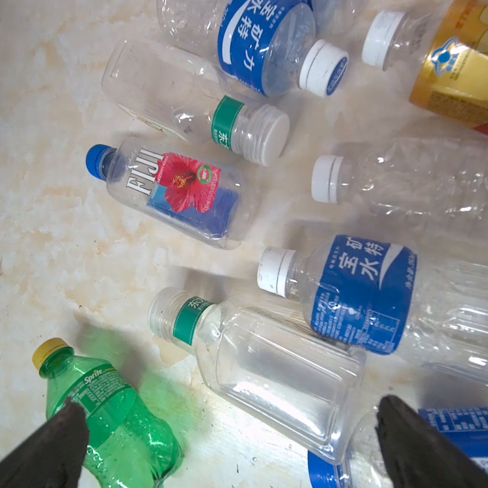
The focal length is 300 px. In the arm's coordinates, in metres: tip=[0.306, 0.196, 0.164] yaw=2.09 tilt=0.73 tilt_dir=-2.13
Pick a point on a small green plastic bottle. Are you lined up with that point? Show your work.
Small green plastic bottle: at (132, 450)
Where the gripper would land if lowered vertically: (288, 358)
Gap right in the picture: about -0.124 m
Gap up in the picture: about -0.073 m
Picture right, in the arm's axes = (cos(yaw), sin(yaw)) = (cos(2.09), sin(2.09)) = (-0.496, 0.868)
Picture up, in the arm's axes = (-sin(yaw), cos(yaw)) = (-0.868, -0.496)
Move = gap right * picture right + gap up * picture up = -0.124 * (-0.496, 0.868) + (-0.073) * (-0.868, -0.496) = (0.125, -0.071) m
Goal = tip + move = (0.306, 0.196) + (0.125, -0.071) = (0.431, 0.125) m
Distance to move = sqrt(0.125^2 + (-0.071)^2) = 0.144 m
Lined up (within 0.02 m)? 0.144 >= 0.02, so no
